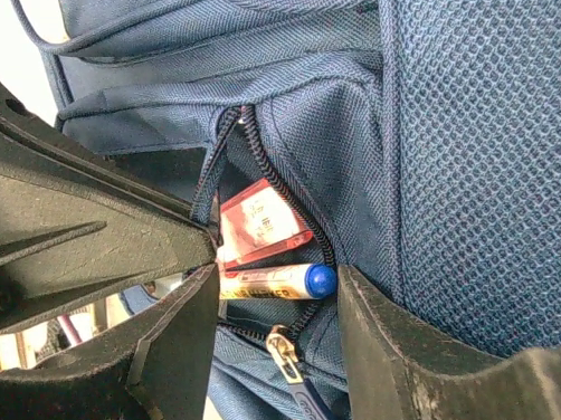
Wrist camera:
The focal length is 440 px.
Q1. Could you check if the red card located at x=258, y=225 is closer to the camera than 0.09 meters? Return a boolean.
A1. false

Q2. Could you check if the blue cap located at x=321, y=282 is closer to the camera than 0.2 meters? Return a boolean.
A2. true

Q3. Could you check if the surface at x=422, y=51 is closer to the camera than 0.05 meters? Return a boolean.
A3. false

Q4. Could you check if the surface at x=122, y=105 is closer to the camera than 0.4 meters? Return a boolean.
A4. true

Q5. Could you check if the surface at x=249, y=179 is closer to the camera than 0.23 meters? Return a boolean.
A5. true

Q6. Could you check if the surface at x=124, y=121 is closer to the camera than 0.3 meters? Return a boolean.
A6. true

